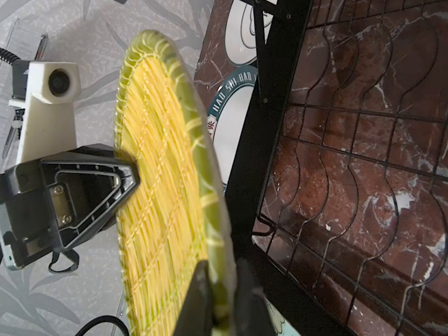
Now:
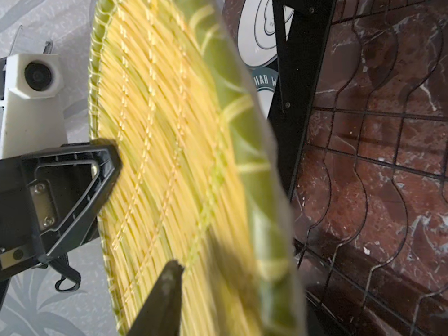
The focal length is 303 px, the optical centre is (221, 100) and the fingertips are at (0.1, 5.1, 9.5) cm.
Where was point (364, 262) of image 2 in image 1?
[325, 237]
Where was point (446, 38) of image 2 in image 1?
[397, 46]
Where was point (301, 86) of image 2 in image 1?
[278, 84]
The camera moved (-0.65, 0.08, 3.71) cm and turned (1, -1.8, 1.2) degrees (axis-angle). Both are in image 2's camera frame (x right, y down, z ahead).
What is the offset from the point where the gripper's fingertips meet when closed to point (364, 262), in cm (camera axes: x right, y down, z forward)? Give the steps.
Match in image 1: (325, 237)
Lens distortion: small
With the camera's turn undone = (325, 237) rotated by (-1, 1.8, -1.2) degrees = (340, 243)
Disparity in x = 340 - 364 = -24 px
Pixels from centre = 340 - 221 = 119 px
Depth = (focal length * move right - pixels from centre * move ahead) / disparity = (303 * (-0.65) - 119 * 3.71) / (-24) = (-196.95 - 441.49) / (-24) = -638.44 / (-24) = 26.6 cm
Right of the camera ≈ 12.6 cm
Down from the camera ≈ 13.3 cm
Offset = (right, down, depth) - fingertips = (12.6, 13.3, 26.6) - (0.1, 5.1, 9.5) = (12.5, 8.2, 17.1) cm
Would closing now pinch that exact spot? no
